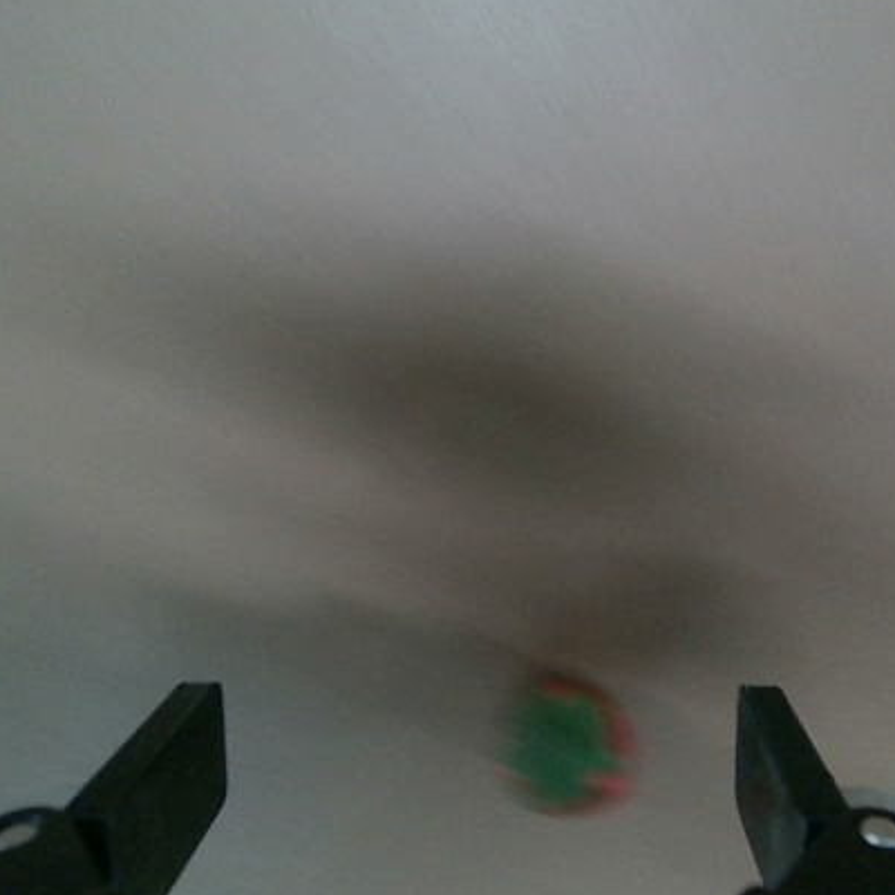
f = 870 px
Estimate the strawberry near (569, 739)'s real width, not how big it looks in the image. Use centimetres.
Somewhere near 3.3 centimetres.
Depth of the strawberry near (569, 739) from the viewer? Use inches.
Depth: 8.9 inches.
